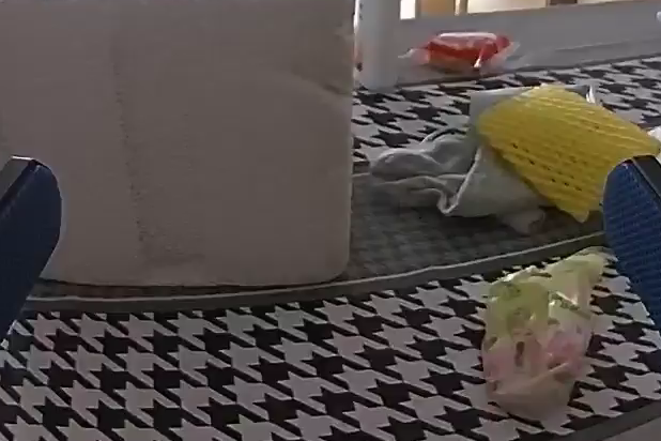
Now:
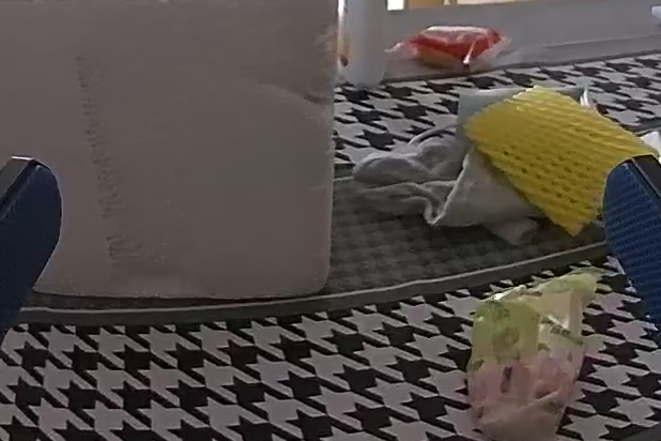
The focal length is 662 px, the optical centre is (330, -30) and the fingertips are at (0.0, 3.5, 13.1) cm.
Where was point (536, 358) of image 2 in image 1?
[547, 332]
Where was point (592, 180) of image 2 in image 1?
[597, 170]
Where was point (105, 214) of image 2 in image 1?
[135, 199]
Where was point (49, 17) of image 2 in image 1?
[85, 14]
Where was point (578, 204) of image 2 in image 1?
[584, 192]
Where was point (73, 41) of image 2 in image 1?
[107, 35]
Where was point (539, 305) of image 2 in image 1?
[549, 284]
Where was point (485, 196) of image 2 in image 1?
[495, 187]
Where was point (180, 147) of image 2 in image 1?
[206, 136]
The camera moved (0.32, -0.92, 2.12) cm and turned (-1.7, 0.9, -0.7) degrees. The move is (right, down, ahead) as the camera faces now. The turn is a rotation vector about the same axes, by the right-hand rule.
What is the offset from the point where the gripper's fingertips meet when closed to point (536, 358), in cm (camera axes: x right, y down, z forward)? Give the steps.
In image 1: (547, 332)
Lens distortion: too large to triangulate
Depth ≈ 22.8 cm
Right of the camera ≈ 8.4 cm
Down from the camera ≈ 15.9 cm
Offset = (right, down, depth) - fingertips = (8.4, 15.9, 22.8) - (0.0, 3.5, 13.1) = (8.4, 12.4, 9.7) cm
Would the fingertips close on that exact spot? no
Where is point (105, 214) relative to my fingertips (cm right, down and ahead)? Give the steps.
In image 1: (135, 199)
Lens distortion: too large to triangulate
Depth ≈ 27.2 cm
Right of the camera ≈ -10.2 cm
Down from the camera ≈ 11.0 cm
Offset = (right, down, depth) - fingertips = (-10.2, 11.0, 27.2) - (0.0, 3.5, 13.1) = (-10.2, 7.5, 14.1) cm
Would the fingertips close on that exact spot? no
